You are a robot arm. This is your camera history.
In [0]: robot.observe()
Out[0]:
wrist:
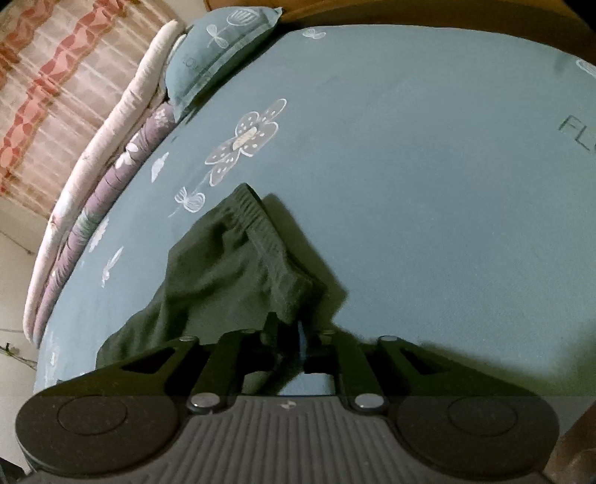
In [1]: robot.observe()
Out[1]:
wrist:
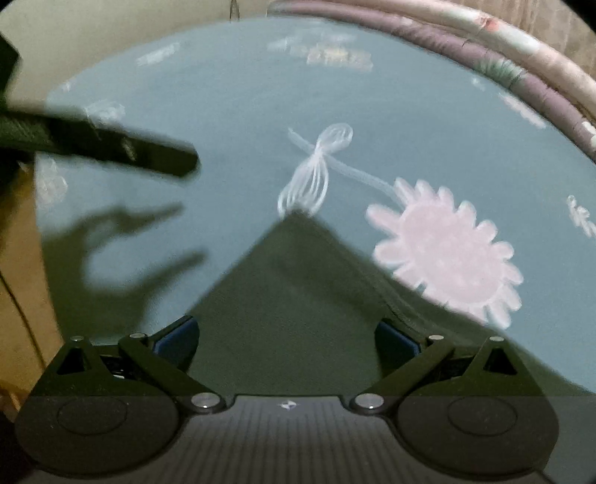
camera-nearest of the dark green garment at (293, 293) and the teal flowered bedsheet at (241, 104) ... dark green garment
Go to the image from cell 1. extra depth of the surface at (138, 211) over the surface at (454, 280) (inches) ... 1.4
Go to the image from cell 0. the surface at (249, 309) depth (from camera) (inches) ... 6.5
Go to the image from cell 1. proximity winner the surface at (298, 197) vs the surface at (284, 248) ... surface at (284, 248)
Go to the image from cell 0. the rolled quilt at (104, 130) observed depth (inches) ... 28.4
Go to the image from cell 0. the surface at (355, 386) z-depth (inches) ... 2.5
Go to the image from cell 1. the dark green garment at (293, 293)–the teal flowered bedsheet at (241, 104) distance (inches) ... 10.4
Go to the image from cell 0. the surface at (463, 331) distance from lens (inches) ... 4.4
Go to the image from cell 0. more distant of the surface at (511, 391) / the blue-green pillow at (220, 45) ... blue-green pillow at (220, 45)
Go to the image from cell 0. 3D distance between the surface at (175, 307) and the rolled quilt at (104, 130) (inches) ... 34.9
